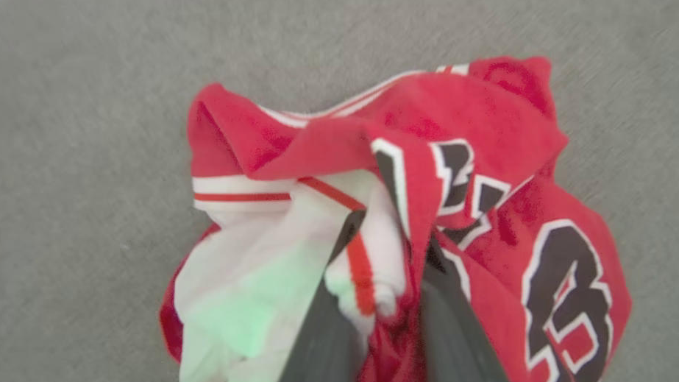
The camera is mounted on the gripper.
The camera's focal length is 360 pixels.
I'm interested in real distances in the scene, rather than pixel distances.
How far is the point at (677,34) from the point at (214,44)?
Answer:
29.1 cm
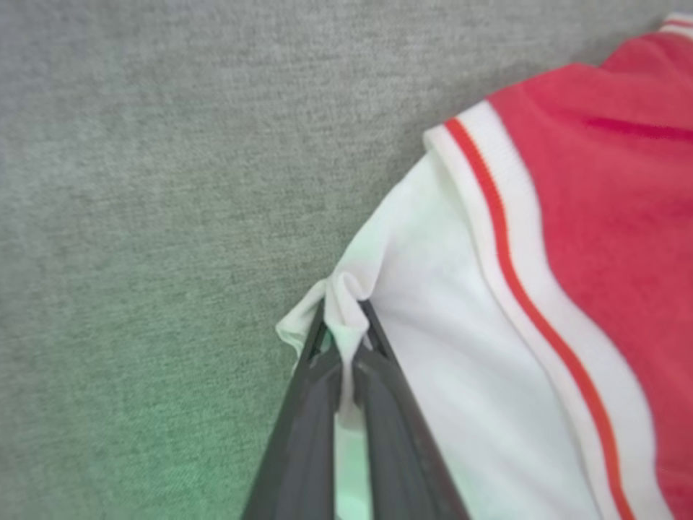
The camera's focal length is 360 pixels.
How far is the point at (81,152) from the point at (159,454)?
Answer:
9.2 cm
